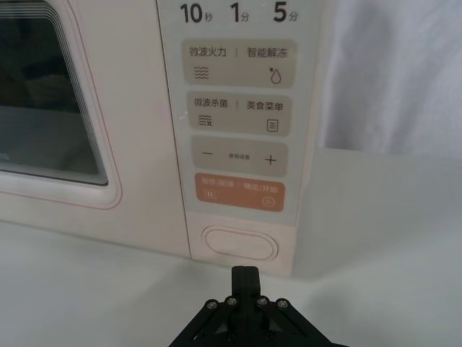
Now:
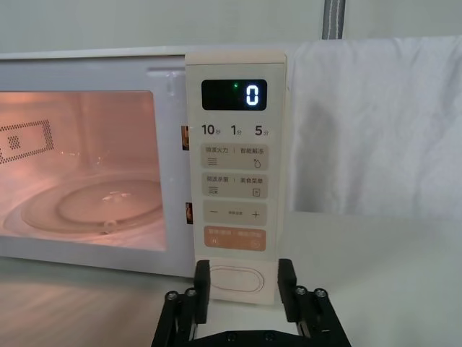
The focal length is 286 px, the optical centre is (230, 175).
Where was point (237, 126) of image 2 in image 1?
[242, 6]
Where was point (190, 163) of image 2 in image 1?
[168, 75]
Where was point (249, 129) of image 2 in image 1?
[263, 12]
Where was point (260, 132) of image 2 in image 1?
[282, 16]
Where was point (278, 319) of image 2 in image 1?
[294, 293]
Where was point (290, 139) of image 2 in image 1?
[328, 54]
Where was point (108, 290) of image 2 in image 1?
[90, 242]
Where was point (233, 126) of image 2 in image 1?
[234, 6]
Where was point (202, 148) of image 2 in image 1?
[184, 49]
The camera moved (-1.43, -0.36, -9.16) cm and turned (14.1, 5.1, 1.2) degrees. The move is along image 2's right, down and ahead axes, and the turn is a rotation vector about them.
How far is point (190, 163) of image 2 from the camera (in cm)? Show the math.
Same point in image 1: (168, 75)
Lens distortion: small
Corrected for the turn = (168, 75) rotated by (-14.1, -5.1, -1.2) degrees = (143, 149)
Parallax in x = 143 - 190 = -47 px
Pixels from centre = 143 - 230 = -87 px
Depth = (focal length * move right - pixels from centre * move ahead) / parallax = (286 * (-1.43) - (-87) * (-9.16)) / (-47) = (-408.98 - 796.92) / (-47) = -1205.9 / (-47) = 25.7 cm
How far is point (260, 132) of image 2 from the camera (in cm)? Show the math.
Same point in image 1: (282, 16)
Lens distortion: small
Corrected for the turn = (282, 16) rotated by (-14.1, -5.1, -1.2) degrees = (250, 99)
Parallax in y = 99 - 132 = -33 px
Pixels from centre = 99 - 175 = -76 px
Depth = (focal length * move down - pixels from centre * move ahead) / parallax = (286 * (-0.36) - (-76) * (-9.16)) / (-33) = (-102.96 - 696.16) / (-33) = -799.12 / (-33) = 24.2 cm
